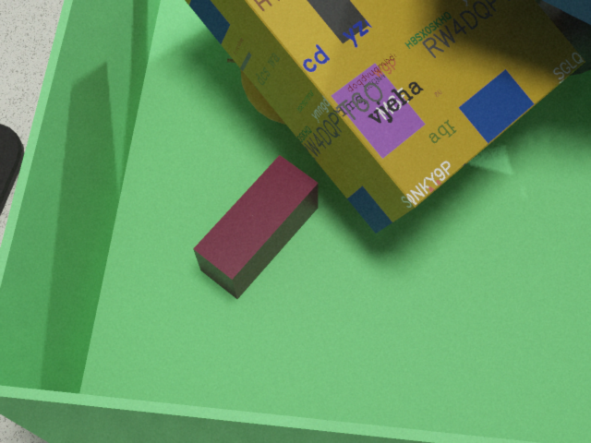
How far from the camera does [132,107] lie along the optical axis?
0.638 m

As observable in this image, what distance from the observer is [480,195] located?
2.039 ft

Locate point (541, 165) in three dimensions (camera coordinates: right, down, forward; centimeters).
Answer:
(17.5, -4.0, 62.9)

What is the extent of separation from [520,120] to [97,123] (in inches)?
11.84

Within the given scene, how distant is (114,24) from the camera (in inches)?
22.66

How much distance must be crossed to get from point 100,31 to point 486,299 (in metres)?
0.303

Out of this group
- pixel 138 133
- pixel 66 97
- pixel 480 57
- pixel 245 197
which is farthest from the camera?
pixel 138 133

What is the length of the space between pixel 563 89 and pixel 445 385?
242mm

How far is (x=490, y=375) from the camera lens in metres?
0.571

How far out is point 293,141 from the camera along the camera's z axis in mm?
641

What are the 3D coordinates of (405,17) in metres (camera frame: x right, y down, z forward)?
(0.066, -0.122, 0.531)

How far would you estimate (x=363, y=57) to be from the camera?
1.692 feet

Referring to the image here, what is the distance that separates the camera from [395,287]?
0.596 m

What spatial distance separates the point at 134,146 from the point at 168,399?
0.614ft

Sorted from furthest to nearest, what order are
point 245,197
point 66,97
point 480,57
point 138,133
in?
point 138,133 > point 245,197 > point 480,57 > point 66,97

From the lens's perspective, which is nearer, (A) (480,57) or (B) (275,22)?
(B) (275,22)

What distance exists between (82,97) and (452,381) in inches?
11.44

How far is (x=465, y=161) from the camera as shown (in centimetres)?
51.8

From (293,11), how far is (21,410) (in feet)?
0.861

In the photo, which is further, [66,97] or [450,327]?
[450,327]

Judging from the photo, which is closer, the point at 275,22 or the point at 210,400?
the point at 275,22

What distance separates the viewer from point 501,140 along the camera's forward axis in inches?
25.11

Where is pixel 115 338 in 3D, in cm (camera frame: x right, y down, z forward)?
(-11.9, 7.7, 58.7)
